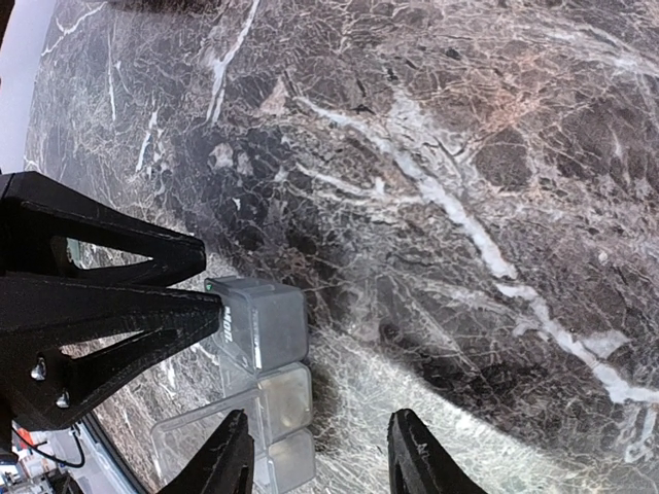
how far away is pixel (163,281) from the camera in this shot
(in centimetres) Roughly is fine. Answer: 13 centimetres
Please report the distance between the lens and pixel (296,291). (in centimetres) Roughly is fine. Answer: 12 centimetres
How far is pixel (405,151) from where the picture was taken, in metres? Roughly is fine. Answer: 0.10 metres
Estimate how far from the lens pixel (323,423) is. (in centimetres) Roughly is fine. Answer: 13 centimetres
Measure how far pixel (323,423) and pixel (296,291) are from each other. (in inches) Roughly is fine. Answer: 2 inches
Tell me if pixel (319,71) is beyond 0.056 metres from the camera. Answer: yes
